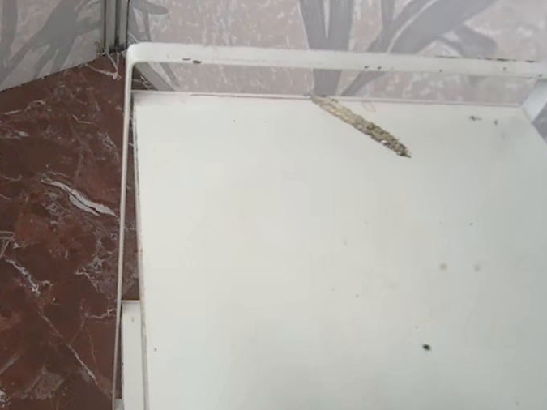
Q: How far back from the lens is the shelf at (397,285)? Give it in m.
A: 0.210
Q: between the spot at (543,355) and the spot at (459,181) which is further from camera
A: spot at (459,181)
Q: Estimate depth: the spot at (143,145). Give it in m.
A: 0.223
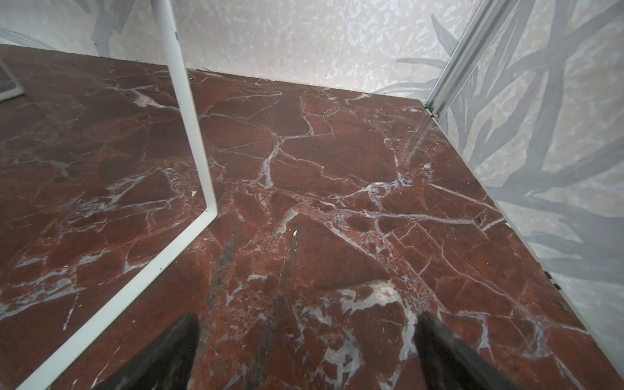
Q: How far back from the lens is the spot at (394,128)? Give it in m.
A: 0.337
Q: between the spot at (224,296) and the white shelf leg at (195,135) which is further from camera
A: spot at (224,296)
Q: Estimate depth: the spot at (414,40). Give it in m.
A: 0.384
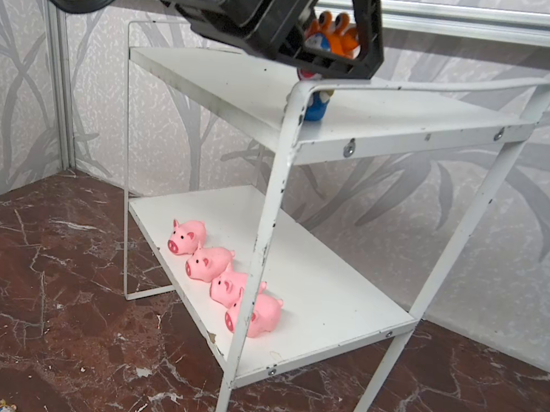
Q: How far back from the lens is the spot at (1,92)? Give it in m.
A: 0.723
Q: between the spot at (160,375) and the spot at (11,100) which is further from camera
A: spot at (11,100)
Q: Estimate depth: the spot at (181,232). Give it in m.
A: 0.385
